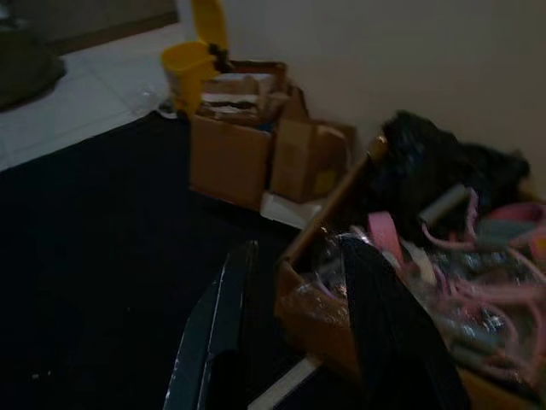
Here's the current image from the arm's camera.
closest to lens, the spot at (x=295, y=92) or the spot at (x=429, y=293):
the spot at (x=429, y=293)
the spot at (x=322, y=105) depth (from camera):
105.4 cm
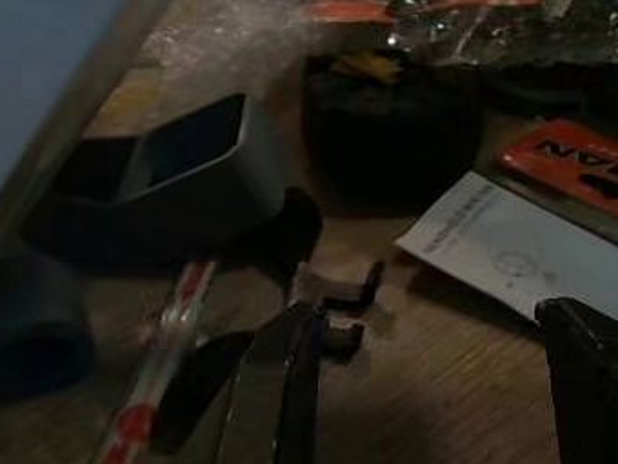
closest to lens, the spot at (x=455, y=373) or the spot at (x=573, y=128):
the spot at (x=455, y=373)
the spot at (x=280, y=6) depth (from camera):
31.2 cm
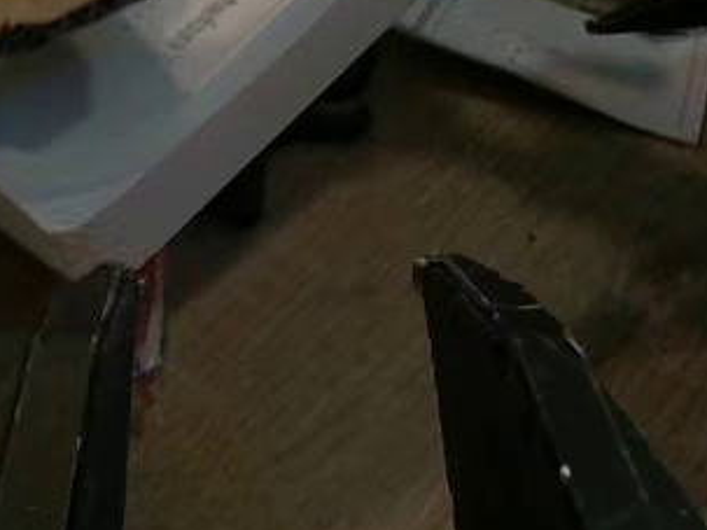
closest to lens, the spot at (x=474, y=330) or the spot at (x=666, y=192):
the spot at (x=474, y=330)
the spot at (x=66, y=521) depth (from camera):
6.8 cm
